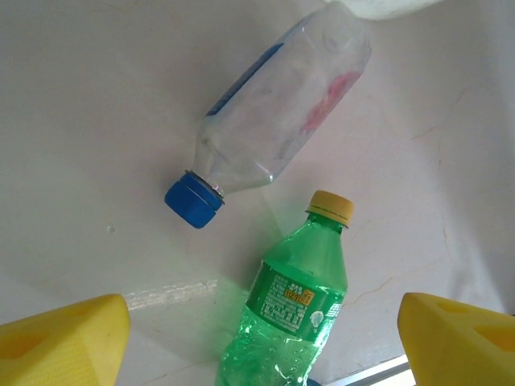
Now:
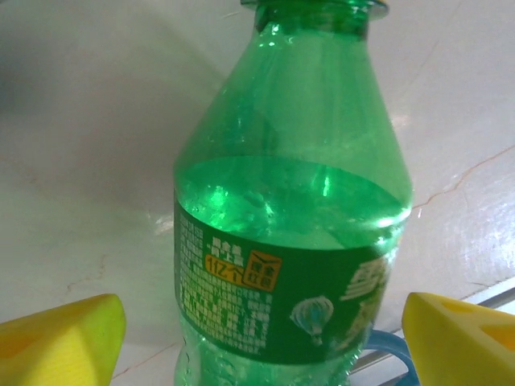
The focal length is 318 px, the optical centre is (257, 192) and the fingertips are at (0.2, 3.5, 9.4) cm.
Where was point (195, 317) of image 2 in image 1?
[269, 316]
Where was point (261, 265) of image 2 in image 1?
[307, 295]
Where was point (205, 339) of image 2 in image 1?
[272, 327]
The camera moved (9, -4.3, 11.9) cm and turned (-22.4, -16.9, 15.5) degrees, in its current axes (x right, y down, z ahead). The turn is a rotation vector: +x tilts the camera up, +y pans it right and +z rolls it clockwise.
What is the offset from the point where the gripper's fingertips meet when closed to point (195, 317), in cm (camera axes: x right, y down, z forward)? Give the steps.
Match in image 1: (269, 316)
Lens distortion: small
With the camera's turn undone = (269, 316) rotated by (22.4, 16.9, -15.5) degrees = (379, 170)
Shift in x = 379 - 195 = 184 px
Pixels from centre = 379 - 257 = 122 px
Depth = (focal length * move right - pixels from centre * move ahead) / shift = (318 * 9 - 122 * 11.9) / 184 = (2862 - 1451.8) / 184 = 1410.2 / 184 = 7.7 cm
Right of the camera = (x - centre x) * depth / focal length = (195 - 257) * 7.7 / 318 = -1.5 cm
Down from the camera = (y - centre y) * depth / focal length = (317 - 192) * 7.7 / 318 = 3.0 cm
From the fingertips = (right, down, depth) - fingertips = (-1.5, 3.0, 7.7) - (0.2, 3.5, 9.4) = (-1.7, -0.5, -1.7) cm
Between the fingers? maybe
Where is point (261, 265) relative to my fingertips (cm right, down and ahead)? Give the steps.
Match in image 1: (307, 295)
Lens distortion: small
With the camera's turn undone = (307, 295) rotated by (22.4, 16.9, -15.5) degrees = (418, 140)
Shift in x = 418 - 261 = 157 px
Pixels from centre = 418 - 257 = 161 px
Depth = (focal length * move right - pixels from centre * move ahead) / shift = (318 * 9 - 161 * 11.9) / 157 = (2862 - 1915.9) / 157 = 946.1 / 157 = 6.0 cm
Right of the camera = (x - centre x) * depth / focal length = (261 - 257) * 6.0 / 318 = 0.1 cm
Down from the camera = (y - centre y) * depth / focal length = (265 - 192) * 6.0 / 318 = 1.4 cm
From the fingertips = (right, down, depth) - fingertips = (0.1, 1.4, 6.0) - (0.2, 3.5, 9.4) = (-0.1, -2.1, -3.4) cm
Between the fingers? no
